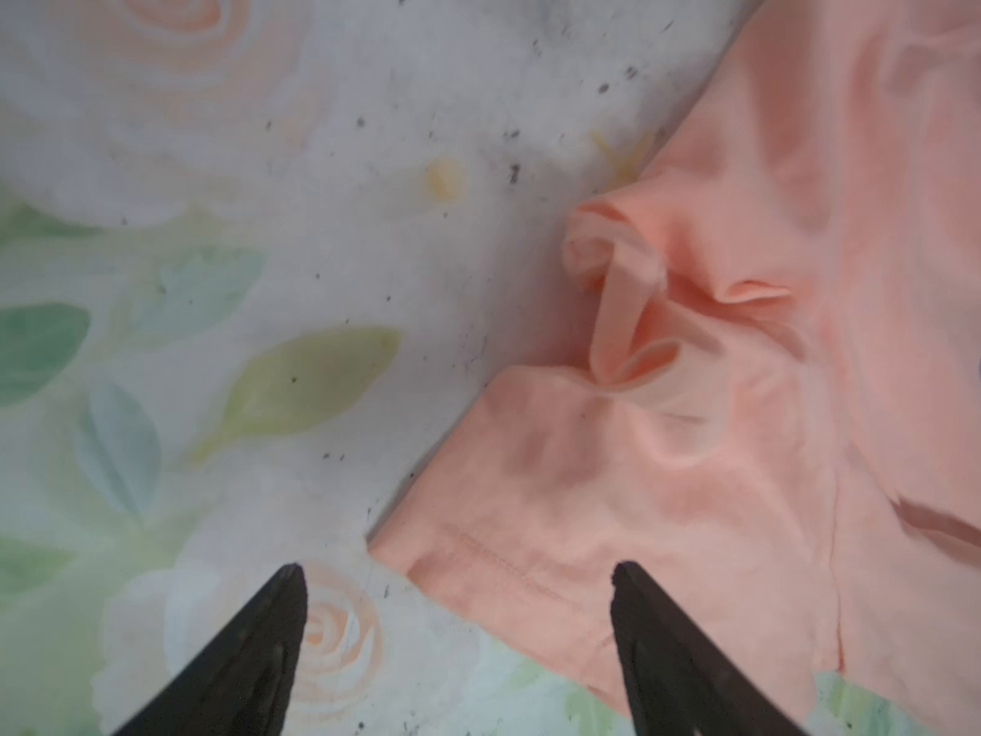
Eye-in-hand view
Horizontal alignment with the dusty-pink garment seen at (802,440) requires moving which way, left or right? right
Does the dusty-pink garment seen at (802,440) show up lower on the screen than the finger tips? no
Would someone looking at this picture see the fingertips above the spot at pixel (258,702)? yes
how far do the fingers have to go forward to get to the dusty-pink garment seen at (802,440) about 0.06 metres
